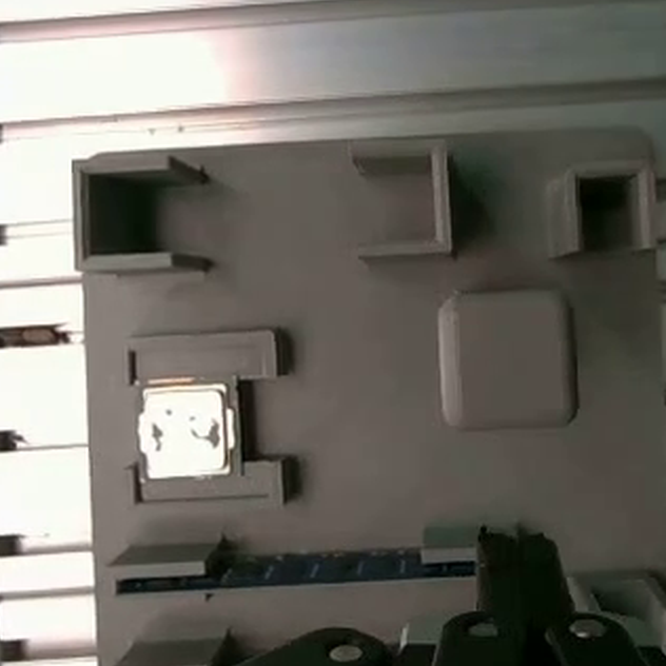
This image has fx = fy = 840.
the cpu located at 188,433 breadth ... 4 centimeters
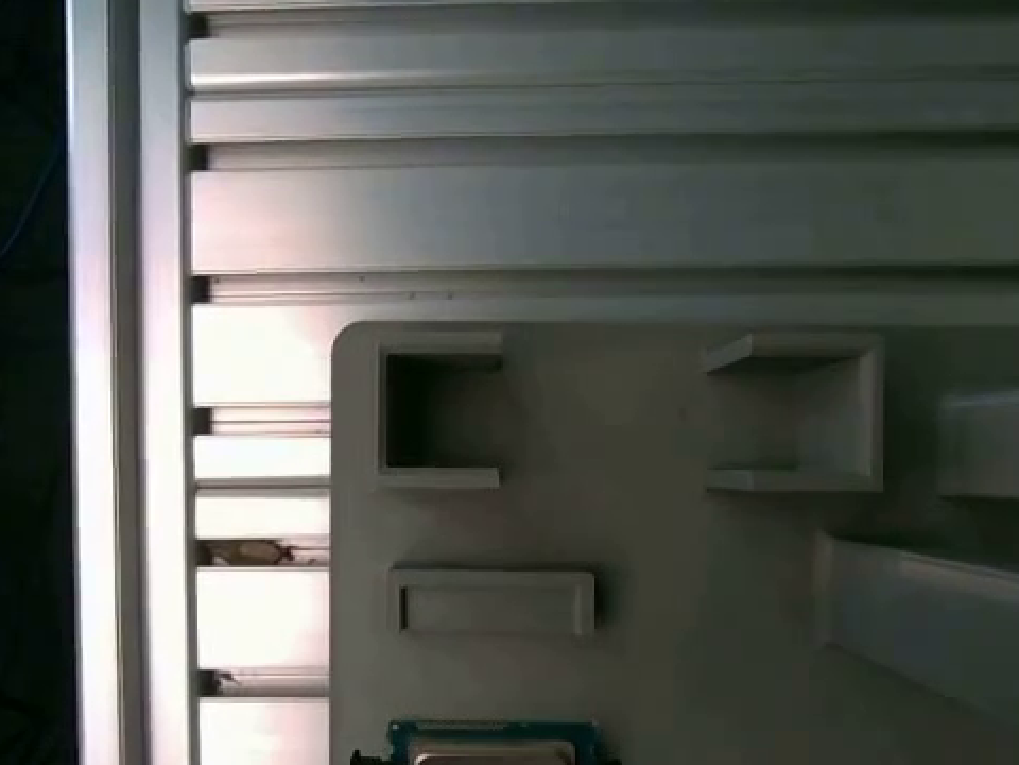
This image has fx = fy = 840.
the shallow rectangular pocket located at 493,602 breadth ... 2 centimeters
